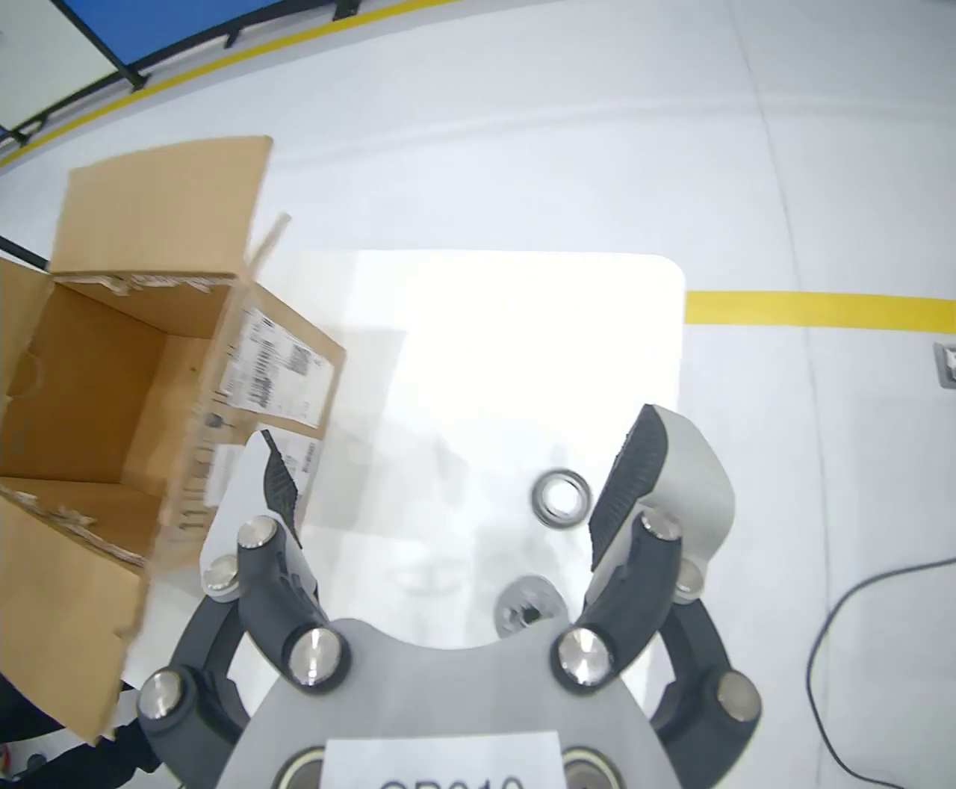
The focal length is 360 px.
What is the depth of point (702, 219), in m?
0.965
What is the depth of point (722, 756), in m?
0.056
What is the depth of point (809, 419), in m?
0.771
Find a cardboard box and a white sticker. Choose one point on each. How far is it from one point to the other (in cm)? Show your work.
Cardboard box: at (147, 354), depth ≈ 46.4 cm
White sticker: at (496, 760), depth ≈ 4.7 cm
Offset across the image ≈ 45.0 cm
Depth offset = 46.4 - 4.7 = 41.7 cm
Total distance = √(offset across the image² + depth offset²) = √(45.0² + 41.7²) = 61.4 cm
